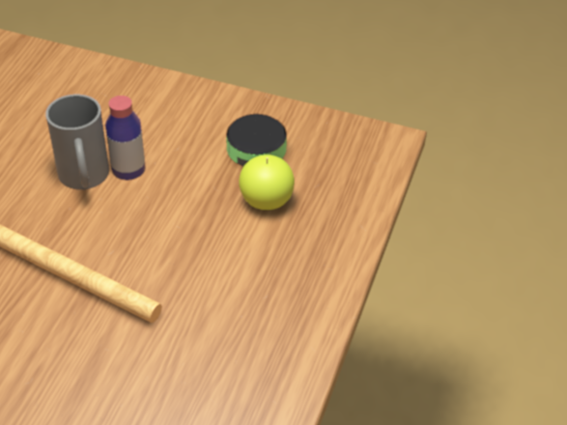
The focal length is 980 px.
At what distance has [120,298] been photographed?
1.17 m

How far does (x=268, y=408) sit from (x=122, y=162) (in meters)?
0.41

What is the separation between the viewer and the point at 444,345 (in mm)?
2132

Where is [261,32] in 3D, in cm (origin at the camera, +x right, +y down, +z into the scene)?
(-6.6, -53.6, 291.2)

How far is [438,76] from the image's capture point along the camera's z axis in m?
2.78

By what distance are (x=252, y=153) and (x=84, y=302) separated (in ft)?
1.03

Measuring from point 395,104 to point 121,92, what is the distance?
4.414 ft

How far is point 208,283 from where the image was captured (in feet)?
4.00

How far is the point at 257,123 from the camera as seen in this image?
4.517ft

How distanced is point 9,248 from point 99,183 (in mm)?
162

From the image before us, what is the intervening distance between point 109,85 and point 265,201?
36.6 cm

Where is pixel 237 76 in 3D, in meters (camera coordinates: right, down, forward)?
(-0.131, -0.383, 2.763)

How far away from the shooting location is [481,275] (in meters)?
2.27

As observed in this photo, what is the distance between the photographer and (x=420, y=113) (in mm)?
2670

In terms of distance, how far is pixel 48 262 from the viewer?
1.21 meters

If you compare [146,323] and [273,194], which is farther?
[273,194]

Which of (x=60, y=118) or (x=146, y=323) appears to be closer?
(x=146, y=323)

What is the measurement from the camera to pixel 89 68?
1.51 metres

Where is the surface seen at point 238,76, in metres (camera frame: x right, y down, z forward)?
(-0.128, -0.383, 2.763)

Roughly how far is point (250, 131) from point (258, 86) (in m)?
1.39
